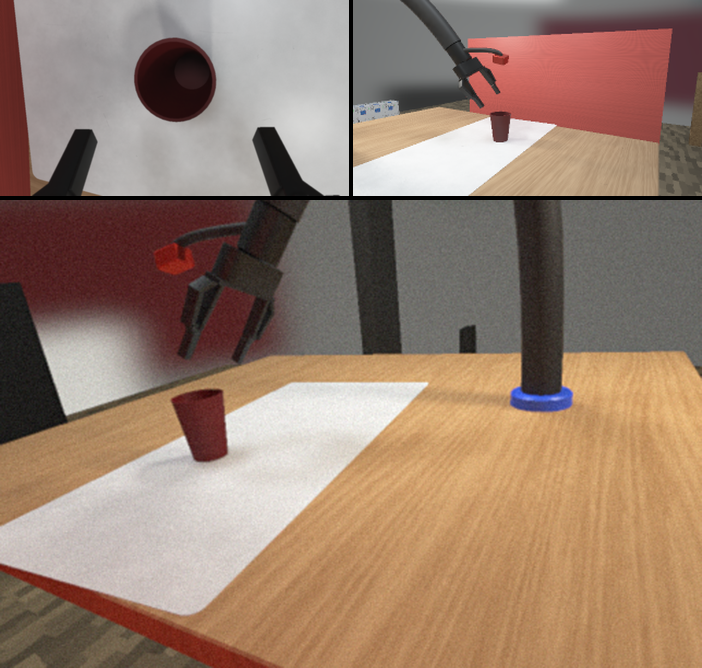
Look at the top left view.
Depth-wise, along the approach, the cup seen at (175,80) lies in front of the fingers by 12.1 cm.
